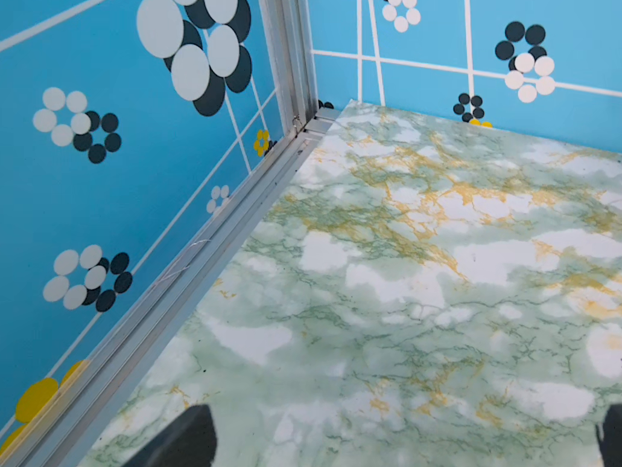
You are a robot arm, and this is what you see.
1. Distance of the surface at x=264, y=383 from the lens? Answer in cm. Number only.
29
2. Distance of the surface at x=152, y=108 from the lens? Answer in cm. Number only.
37
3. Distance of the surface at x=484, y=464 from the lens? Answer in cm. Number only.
23
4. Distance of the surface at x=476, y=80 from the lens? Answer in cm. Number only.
42
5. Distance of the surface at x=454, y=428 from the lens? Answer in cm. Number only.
25
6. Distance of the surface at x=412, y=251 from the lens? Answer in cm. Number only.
34
